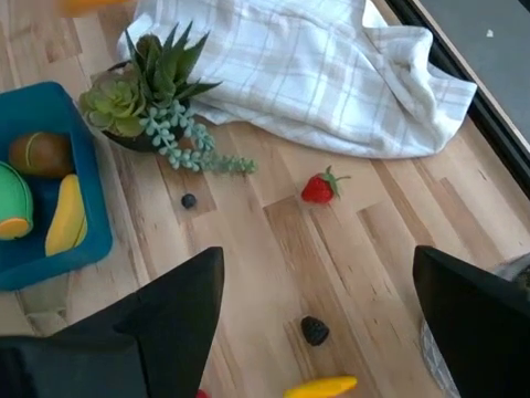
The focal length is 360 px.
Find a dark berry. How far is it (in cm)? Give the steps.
Position in the image: (314, 330)
Opposite edges: (301, 318), (323, 340)
Span in pixels = √((323 - 301)² + (340 - 318)²) = 31 px
Real span ≈ 2.8 cm
Depth = focal length × real span / span in pixels = 360 × 2.8 / 31 = 32.5 cm
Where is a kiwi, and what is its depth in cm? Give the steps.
Position in the image: (40, 153)
Opposite edges: (41, 132), (41, 176)
Span in pixels = 176 - 132 = 44 px
Real span ≈ 4.4 cm
Depth = focal length × real span / span in pixels = 360 × 4.4 / 44 = 36.0 cm
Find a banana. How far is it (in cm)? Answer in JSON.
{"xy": [66, 216], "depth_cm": 34.4}
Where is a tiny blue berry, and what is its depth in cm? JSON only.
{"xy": [187, 201], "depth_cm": 37.7}
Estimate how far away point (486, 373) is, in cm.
7.3
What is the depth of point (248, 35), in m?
0.44
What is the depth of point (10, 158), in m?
0.35
